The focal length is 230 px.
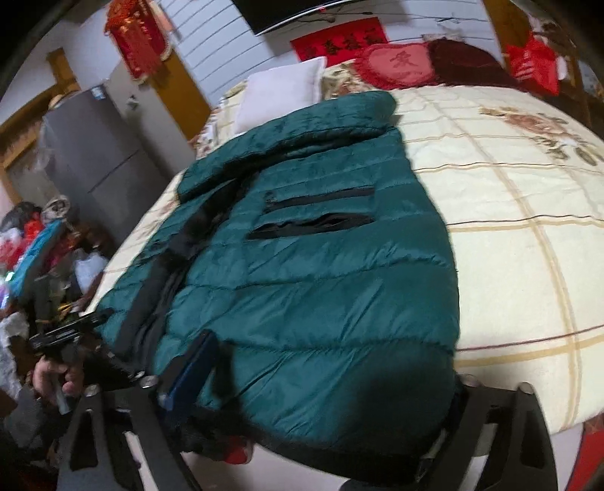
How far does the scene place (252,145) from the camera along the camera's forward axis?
12.40 inches

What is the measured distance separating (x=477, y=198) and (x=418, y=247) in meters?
0.11

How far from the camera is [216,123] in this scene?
3.258 ft

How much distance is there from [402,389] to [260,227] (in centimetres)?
16.8

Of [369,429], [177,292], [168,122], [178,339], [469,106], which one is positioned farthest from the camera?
[168,122]

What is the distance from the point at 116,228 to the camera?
3.510 ft

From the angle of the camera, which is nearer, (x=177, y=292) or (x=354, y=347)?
(x=354, y=347)

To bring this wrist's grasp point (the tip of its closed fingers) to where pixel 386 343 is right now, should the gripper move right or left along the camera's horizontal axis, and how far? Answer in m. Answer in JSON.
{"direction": "right", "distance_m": 0.031}

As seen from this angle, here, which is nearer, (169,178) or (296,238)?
(296,238)

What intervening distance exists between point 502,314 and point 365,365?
8.7 cm

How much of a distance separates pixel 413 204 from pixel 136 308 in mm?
250

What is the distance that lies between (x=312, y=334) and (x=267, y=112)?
3.196ft

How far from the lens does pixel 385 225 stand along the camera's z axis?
133mm

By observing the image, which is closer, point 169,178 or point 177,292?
point 177,292

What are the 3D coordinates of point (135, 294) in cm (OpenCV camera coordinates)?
(-18.2, 2.8, 20.4)

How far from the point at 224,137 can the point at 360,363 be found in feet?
4.05

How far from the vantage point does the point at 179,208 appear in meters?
0.37

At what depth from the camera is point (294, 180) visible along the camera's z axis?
0.812 feet

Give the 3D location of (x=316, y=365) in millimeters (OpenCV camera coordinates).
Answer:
(5, 41, 92)

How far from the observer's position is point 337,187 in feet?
0.65

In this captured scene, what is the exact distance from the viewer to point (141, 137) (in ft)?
4.53

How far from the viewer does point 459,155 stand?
200mm

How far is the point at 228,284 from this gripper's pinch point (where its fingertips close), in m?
0.07

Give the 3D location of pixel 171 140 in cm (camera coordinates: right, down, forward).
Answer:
(-102.4, -98.4, 139.6)

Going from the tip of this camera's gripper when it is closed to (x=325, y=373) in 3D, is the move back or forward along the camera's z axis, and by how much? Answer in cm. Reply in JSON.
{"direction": "back", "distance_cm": 4.2}

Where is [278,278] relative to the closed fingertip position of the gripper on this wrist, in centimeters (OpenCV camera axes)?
(-1.6, -3.0, 1.4)

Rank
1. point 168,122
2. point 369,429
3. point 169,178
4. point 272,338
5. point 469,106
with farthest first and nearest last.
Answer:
point 169,178
point 168,122
point 469,106
point 272,338
point 369,429
